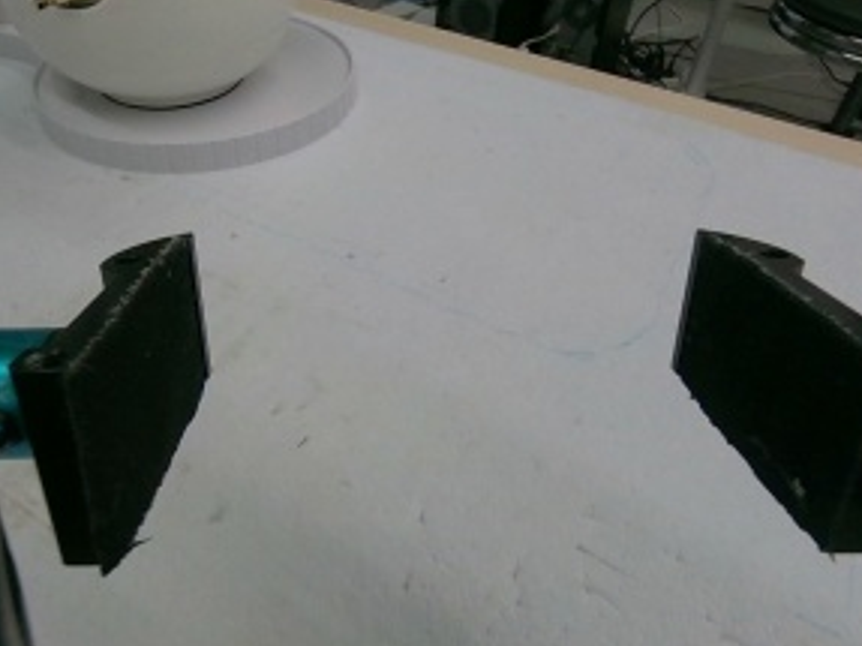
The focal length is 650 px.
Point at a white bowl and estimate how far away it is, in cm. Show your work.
Location: (184, 28)
Edges: (43, 58), (289, 0)
Size in the image = sqrt((289 - 43)^2 + (58 - 0)^2) = 253 px
Physical size ≈ 11.2 cm
Distance = focal length * physical size / size in the image = 650 * 11.2 / 253 = 28.8 cm
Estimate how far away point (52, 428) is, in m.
0.071
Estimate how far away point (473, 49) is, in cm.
46.0
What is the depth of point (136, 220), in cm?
26.8
